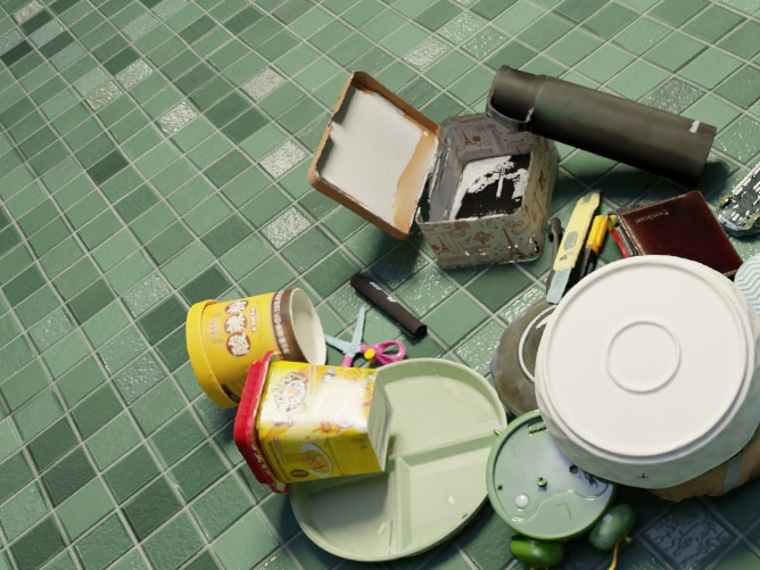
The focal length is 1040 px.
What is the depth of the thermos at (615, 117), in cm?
112.0
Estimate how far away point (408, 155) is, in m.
1.117
